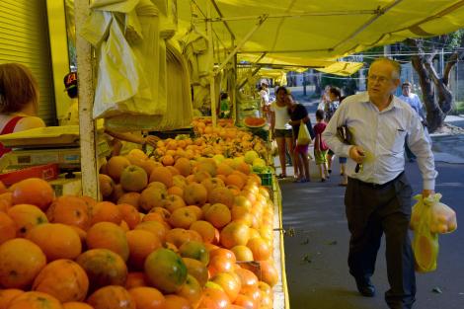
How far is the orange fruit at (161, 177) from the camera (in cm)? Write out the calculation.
Edge pixels: (149, 176), (173, 176)
True span: about 13.1 cm
Span in the image = 173 - 149 = 24 px
Focal length: about 480 px
Distance from the camera = focal length * true span / span in the image = 480 * 13.1 / 24 = 262.0 cm
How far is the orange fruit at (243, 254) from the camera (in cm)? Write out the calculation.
Edge pixels: (232, 252), (252, 252)
True span: about 9.6 cm
Span in the image = 252 - 232 = 20 px
Distance from the camera = focal length * true span / span in the image = 480 * 9.6 / 20 = 230.4 cm
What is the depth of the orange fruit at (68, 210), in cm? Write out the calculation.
Edge pixels: (46, 213), (89, 213)
True span: about 15.3 cm
Span in the image = 89 - 46 = 43 px
Distance from the camera = focal length * true span / span in the image = 480 * 15.3 / 43 = 170.8 cm
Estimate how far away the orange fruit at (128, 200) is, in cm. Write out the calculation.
Edge pixels: (117, 200), (139, 200)
True span: about 10.8 cm
Span in the image = 139 - 117 = 22 px
Distance from the camera = focal length * true span / span in the image = 480 * 10.8 / 22 = 235.6 cm
